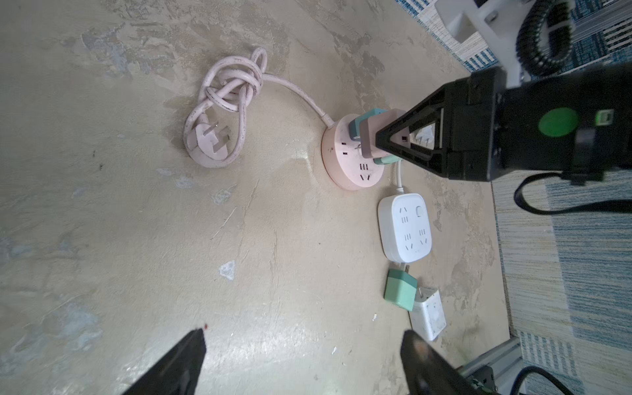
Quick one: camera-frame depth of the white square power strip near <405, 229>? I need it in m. 0.341
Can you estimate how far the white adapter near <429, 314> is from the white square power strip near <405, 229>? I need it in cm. 12.7
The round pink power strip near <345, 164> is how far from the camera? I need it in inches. 11.5
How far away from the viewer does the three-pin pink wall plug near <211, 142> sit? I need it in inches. 8.0
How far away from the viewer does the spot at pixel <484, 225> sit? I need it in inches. 22.8
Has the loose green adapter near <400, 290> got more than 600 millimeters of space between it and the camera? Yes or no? no
